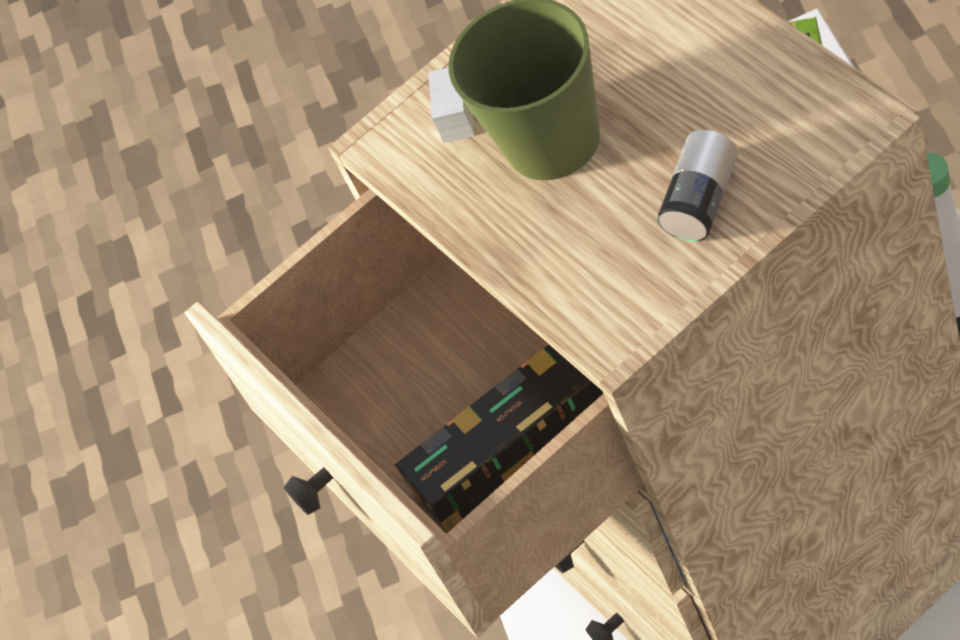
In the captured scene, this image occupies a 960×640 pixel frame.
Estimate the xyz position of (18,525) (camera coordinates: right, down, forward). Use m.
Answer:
(-0.666, 0.297, 3.227)

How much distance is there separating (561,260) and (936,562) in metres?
0.55

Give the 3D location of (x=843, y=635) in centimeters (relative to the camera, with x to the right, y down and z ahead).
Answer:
(28.2, 24.5, 173.6)

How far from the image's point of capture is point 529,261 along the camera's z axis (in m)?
1.39

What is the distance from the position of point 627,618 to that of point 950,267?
37.6 centimetres

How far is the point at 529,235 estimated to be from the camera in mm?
1399

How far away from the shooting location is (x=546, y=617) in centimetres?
190.6

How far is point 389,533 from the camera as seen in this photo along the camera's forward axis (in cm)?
139.8

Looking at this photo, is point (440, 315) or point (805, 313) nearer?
point (805, 313)

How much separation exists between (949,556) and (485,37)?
2.124 feet

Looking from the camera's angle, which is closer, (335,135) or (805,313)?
(805,313)

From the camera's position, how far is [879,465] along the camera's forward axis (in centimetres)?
160.6

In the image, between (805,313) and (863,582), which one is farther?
(863,582)

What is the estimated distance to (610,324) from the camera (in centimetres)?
134.6

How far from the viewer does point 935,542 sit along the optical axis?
5.736 ft

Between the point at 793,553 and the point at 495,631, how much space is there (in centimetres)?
136.5

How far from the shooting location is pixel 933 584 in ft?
5.88
